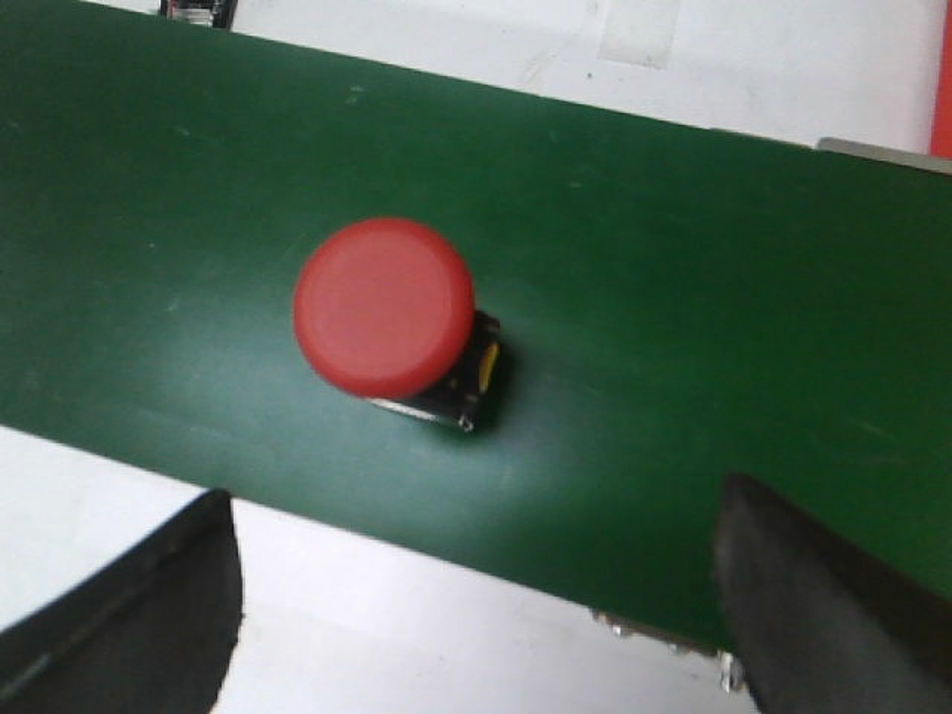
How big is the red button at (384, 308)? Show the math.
Physical size ≈ 3.9 cm
Endpoints: (293, 308), (473, 308)
Size in pixels = 473 - 293 = 180 px
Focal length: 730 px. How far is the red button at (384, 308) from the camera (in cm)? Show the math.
Depth = focal length × physical size / size in pixels = 730 × 3.9 / 180 = 15.8 cm
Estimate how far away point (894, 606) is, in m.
0.076
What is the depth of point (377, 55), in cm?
33.1
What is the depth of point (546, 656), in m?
0.266
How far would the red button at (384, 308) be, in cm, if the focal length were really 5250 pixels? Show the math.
Depth = focal length × physical size / size in pixels = 5250 × 3.9 / 180 = 113.8 cm
